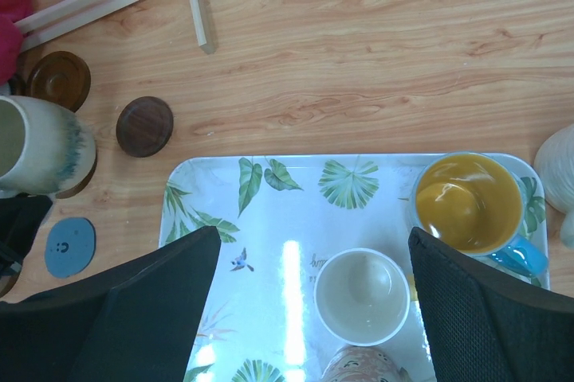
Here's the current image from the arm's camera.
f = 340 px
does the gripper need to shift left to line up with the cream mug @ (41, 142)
Yes.

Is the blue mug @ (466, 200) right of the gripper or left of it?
From what I can see, right.

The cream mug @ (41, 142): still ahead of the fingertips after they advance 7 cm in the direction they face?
Yes.

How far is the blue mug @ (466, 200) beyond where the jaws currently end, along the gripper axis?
Approximately 5.9 in.

